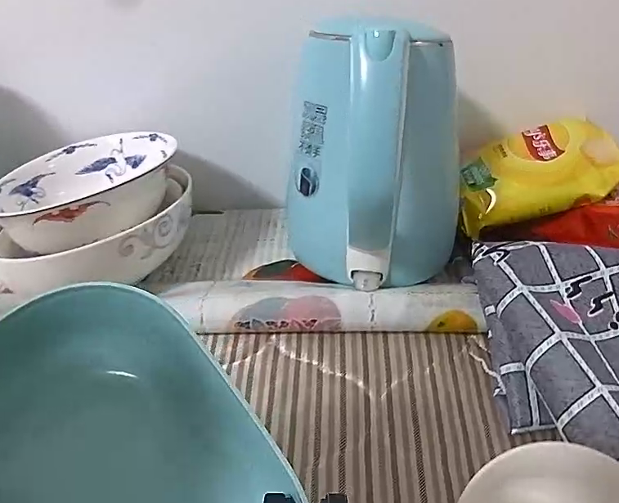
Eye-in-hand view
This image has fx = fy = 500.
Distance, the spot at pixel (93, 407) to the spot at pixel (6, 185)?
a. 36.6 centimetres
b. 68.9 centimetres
a
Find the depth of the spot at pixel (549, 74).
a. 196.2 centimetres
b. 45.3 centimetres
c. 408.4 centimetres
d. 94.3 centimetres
b
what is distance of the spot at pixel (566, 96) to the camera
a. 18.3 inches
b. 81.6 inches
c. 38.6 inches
a
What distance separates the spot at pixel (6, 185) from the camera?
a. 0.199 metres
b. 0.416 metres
b
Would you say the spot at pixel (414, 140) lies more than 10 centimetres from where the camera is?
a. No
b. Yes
b
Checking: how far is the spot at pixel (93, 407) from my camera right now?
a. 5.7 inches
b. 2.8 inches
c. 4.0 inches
a
